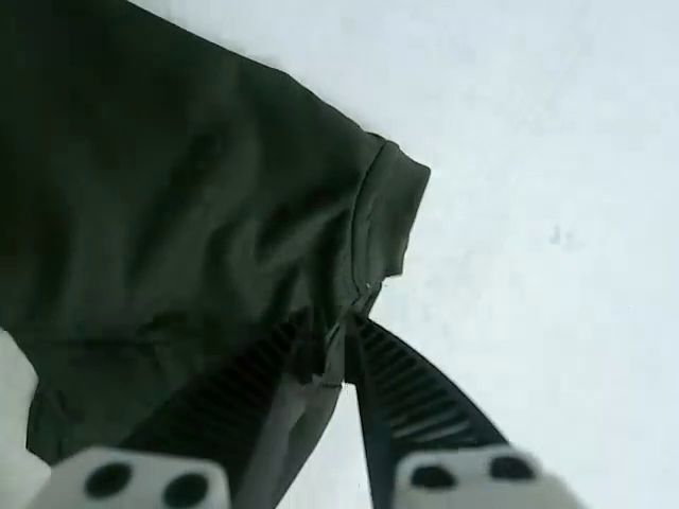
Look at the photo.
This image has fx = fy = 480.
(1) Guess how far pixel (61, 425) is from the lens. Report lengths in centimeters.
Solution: 20.2 centimeters
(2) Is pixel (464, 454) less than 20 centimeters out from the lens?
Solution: yes
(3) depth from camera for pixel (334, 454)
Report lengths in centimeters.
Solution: 23.4 centimeters
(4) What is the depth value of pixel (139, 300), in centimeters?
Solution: 20.3 centimeters
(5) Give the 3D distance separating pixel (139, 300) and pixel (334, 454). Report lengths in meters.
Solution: 0.117 meters
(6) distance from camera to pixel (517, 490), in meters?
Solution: 0.071 meters
